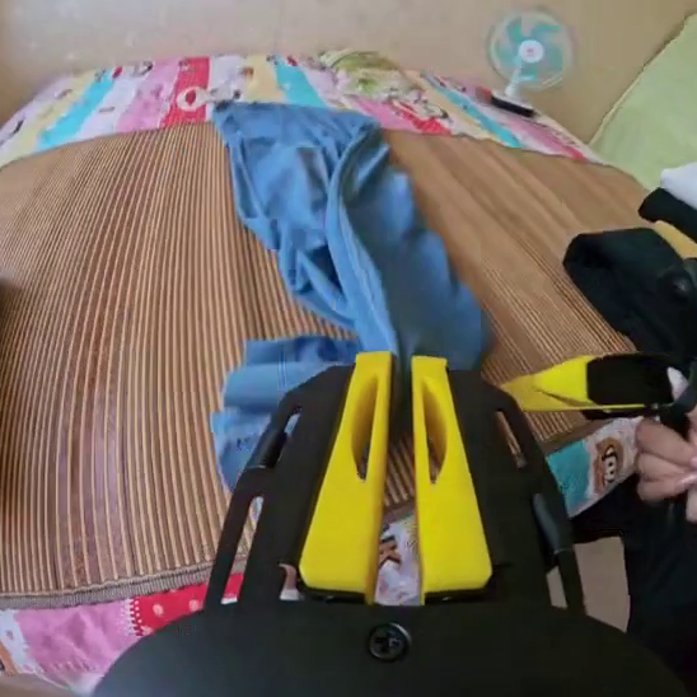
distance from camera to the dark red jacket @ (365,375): Can't see any dark red jacket
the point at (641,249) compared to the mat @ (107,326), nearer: The mat @ (107,326)
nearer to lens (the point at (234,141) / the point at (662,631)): The point at (662,631)
